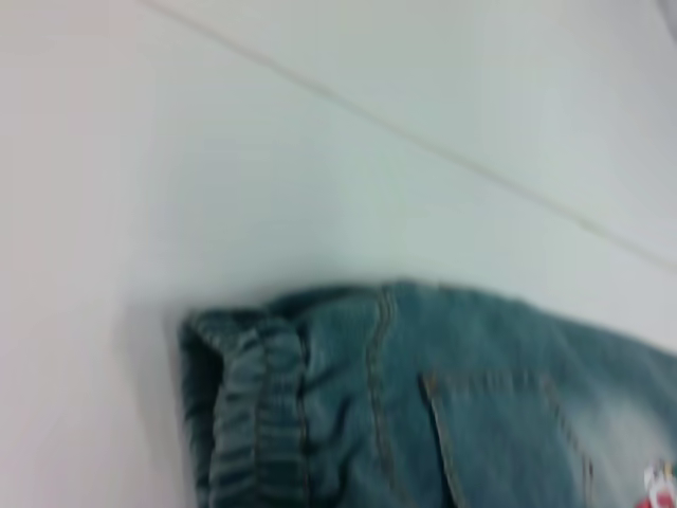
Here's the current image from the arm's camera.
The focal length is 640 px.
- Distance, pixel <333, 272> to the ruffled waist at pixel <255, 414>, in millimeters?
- approx 104 millimeters
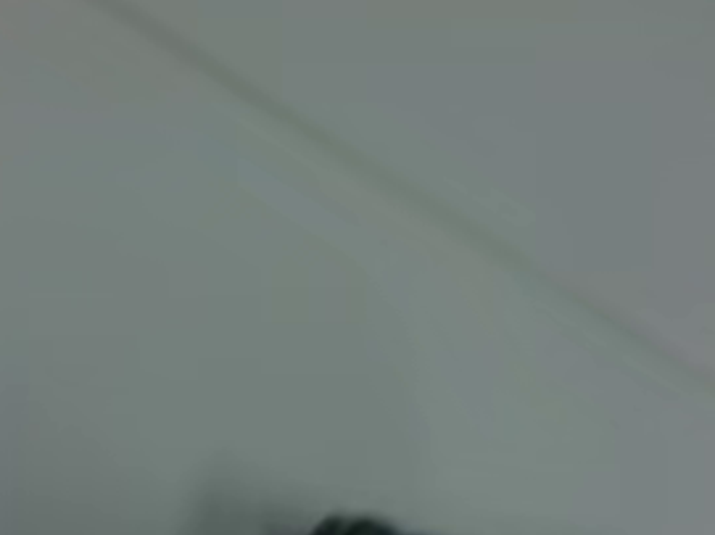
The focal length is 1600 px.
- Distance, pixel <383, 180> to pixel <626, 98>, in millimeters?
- approx 147 millimeters
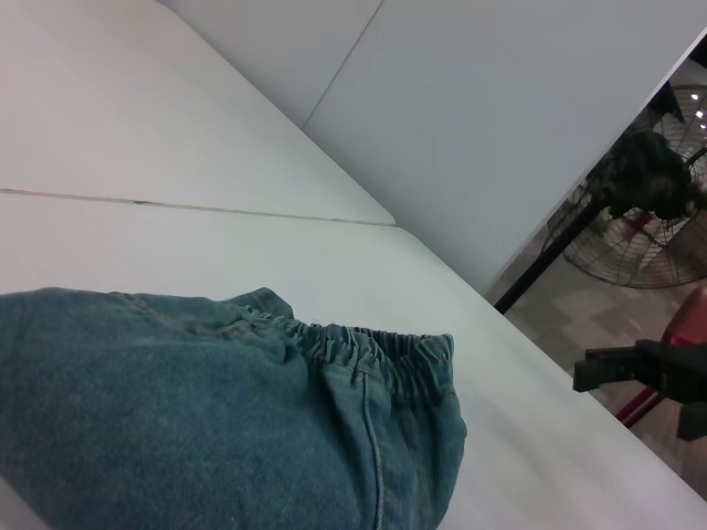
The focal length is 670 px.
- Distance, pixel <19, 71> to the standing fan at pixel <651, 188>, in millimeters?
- approx 1299 millimeters
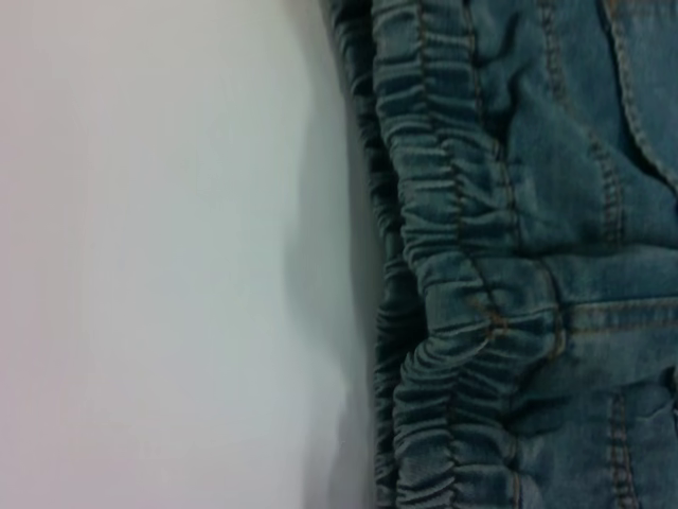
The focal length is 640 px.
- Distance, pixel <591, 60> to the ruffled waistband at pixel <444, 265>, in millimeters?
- approx 139 millimeters
